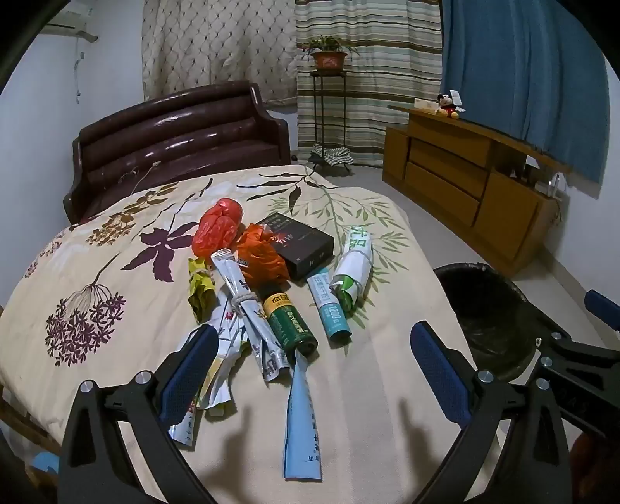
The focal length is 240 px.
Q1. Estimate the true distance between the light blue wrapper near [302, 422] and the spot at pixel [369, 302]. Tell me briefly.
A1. Straight line: 0.118 meters.

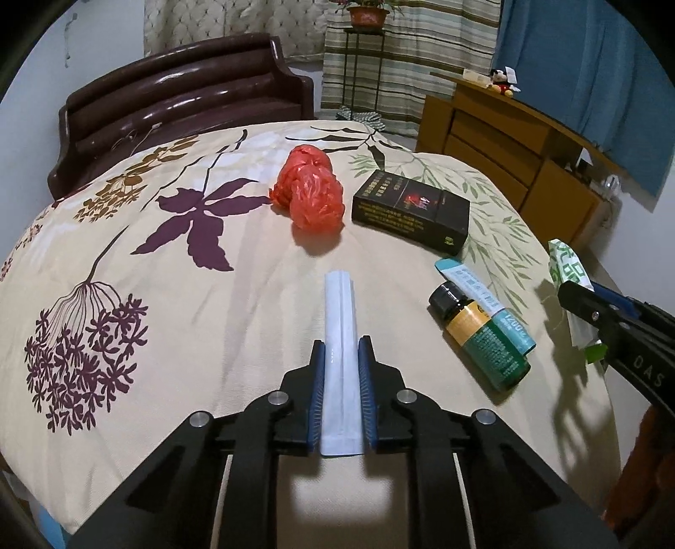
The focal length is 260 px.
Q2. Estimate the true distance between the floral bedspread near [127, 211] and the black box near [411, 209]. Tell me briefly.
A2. Straight line: 0.286 meters.

